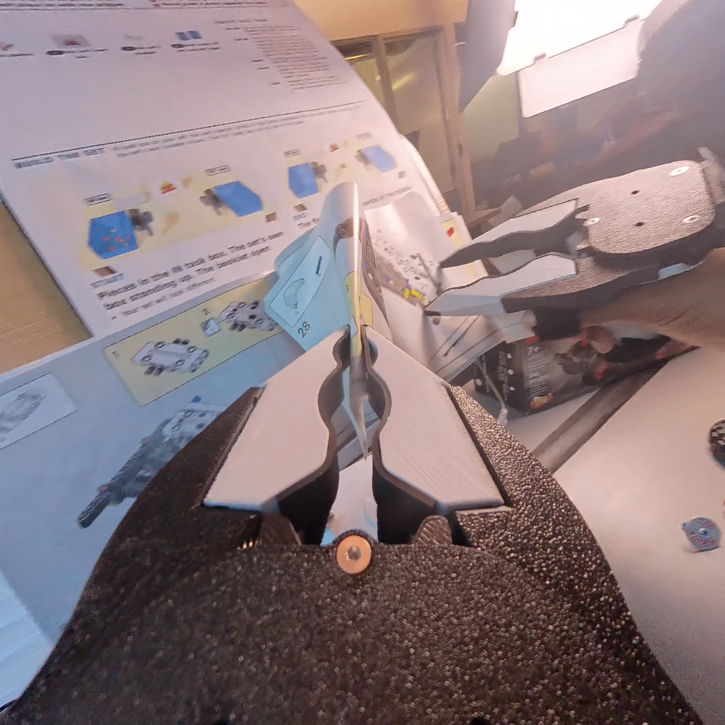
I'd like the distance from the camera to the spot at pixel (421, 372). (Unit: centimetres) Round it.
10
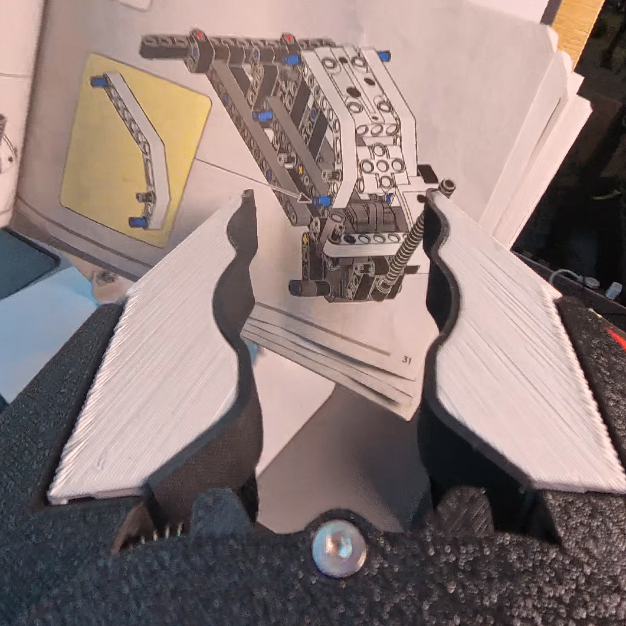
I'd like the distance from the camera to the spot at pixel (549, 406). (Unit: centimetres) Round it.
7
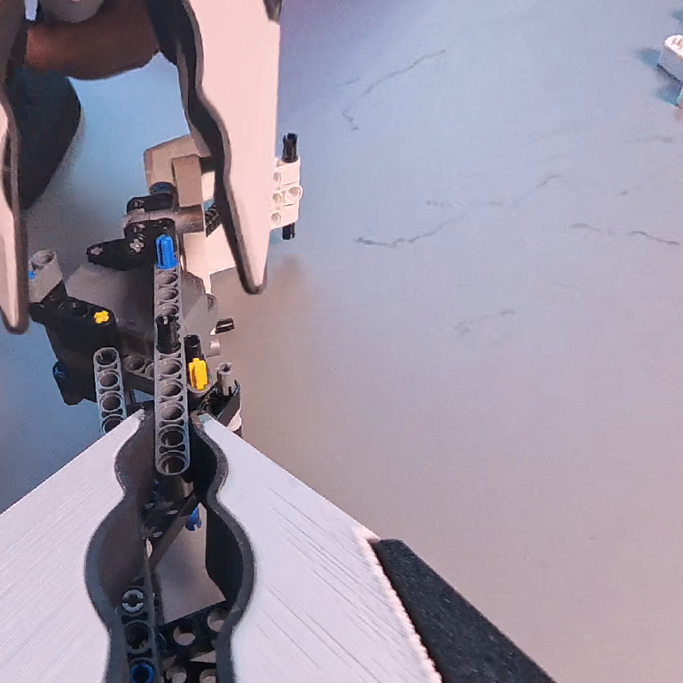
I'd like the distance from the camera to the spot at pixel (597, 677). (Unit: centimetres) Round it.
17
